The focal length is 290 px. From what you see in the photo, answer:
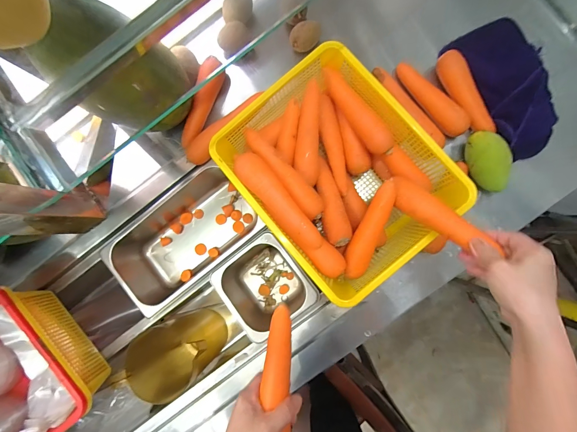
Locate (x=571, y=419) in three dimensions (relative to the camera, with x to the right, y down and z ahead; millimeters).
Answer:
(240, 173, 249)

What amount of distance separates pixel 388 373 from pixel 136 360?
1260 mm

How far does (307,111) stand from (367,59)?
2.718ft

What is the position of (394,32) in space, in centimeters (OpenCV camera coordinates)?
(37.4, -64.8, 103.6)

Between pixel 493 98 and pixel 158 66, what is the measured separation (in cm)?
58.4

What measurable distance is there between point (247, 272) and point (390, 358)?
43.69 inches

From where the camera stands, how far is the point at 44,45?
342 millimetres

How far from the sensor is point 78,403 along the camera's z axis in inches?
19.72

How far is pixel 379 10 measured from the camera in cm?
101.9

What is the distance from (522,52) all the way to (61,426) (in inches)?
41.43

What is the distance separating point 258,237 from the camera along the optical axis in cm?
57.4

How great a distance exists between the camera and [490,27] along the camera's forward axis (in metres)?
0.565

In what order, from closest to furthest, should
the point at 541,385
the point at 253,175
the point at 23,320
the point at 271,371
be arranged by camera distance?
1. the point at 541,385
2. the point at 271,371
3. the point at 253,175
4. the point at 23,320

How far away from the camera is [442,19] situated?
3.052ft

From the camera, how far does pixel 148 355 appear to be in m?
0.594

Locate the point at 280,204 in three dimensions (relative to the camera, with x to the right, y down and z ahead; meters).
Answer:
(-0.012, -0.016, 0.435)

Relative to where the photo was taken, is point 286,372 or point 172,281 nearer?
point 286,372

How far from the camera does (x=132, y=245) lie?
0.649 metres

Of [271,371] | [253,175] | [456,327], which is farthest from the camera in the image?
[456,327]

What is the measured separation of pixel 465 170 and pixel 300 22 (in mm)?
416

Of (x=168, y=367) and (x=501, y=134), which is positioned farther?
(x=168, y=367)

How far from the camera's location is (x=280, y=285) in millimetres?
666
